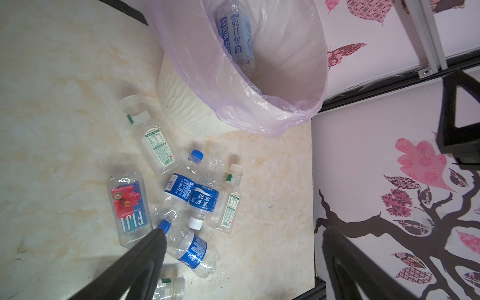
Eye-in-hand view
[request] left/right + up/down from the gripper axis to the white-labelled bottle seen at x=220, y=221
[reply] Left by 0.050 m, down by 0.256 m
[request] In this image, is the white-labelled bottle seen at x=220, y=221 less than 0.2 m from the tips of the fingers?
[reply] No
